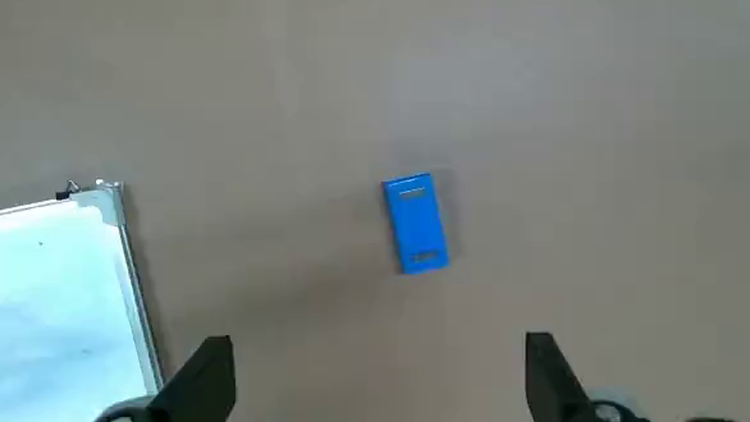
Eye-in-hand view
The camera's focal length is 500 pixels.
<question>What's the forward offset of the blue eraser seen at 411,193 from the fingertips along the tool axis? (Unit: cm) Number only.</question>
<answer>39.6</answer>
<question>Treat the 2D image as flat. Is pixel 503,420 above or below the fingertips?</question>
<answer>below</answer>
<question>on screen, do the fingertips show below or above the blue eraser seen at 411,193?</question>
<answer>below</answer>
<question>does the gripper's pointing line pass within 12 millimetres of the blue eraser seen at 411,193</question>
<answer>no</answer>
